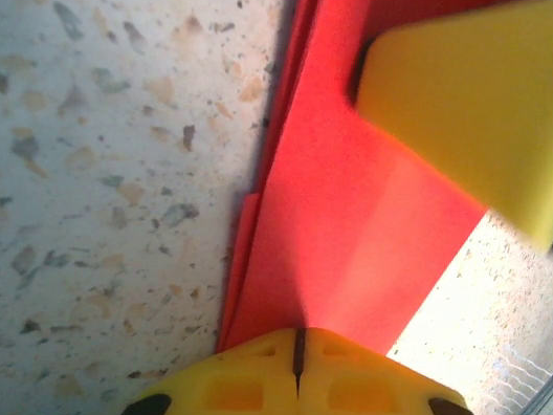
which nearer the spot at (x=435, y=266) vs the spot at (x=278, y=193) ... spot at (x=278, y=193)
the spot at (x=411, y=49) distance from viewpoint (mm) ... 62
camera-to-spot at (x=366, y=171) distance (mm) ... 82
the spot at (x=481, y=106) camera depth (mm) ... 53
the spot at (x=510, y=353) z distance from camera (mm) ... 257
